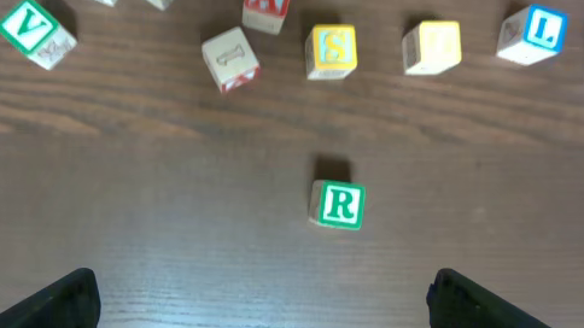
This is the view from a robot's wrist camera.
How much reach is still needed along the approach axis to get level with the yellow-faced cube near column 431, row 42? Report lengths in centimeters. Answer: I'd say 21.1 cm.
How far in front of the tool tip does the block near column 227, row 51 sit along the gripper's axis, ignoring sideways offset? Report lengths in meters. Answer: About 0.195 m, forward only.
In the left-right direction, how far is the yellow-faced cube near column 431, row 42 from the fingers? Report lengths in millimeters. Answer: From here, 120 mm right.
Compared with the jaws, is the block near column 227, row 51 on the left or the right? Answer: Left.
